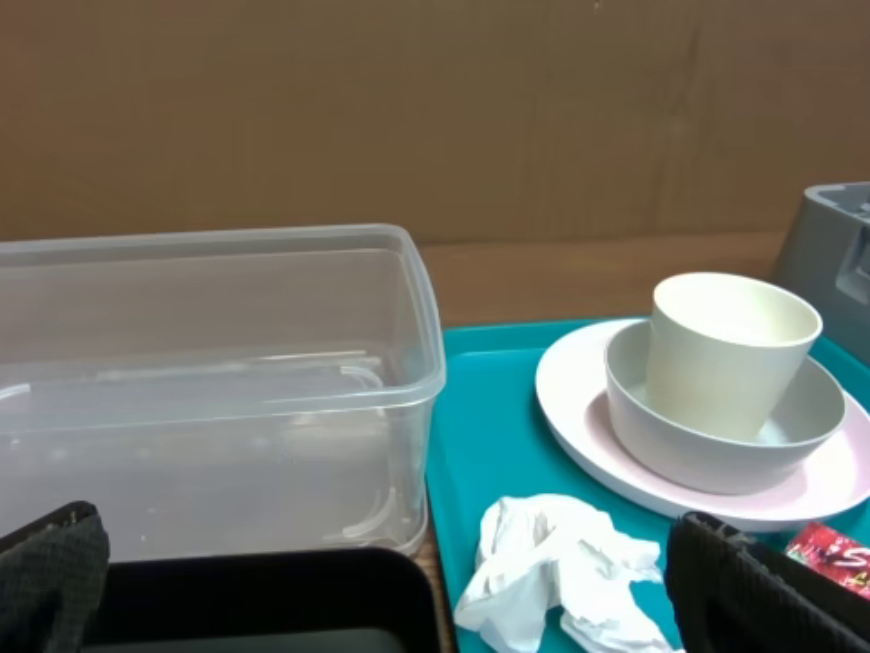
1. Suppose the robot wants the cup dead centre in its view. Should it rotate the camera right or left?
right
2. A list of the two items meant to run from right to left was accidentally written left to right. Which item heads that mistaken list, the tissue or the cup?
the tissue
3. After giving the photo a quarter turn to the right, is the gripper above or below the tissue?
above
